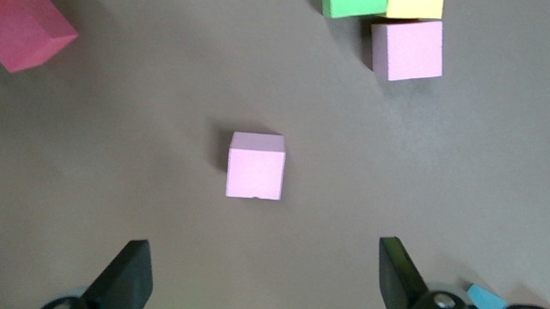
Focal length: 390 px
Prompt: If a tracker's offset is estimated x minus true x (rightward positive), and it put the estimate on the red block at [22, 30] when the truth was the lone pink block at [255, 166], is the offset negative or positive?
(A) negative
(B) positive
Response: A

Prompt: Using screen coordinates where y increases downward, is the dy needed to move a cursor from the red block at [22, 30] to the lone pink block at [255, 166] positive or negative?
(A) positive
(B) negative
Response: A

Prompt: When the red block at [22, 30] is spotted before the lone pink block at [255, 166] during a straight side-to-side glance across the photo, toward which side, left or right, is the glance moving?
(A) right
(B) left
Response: A

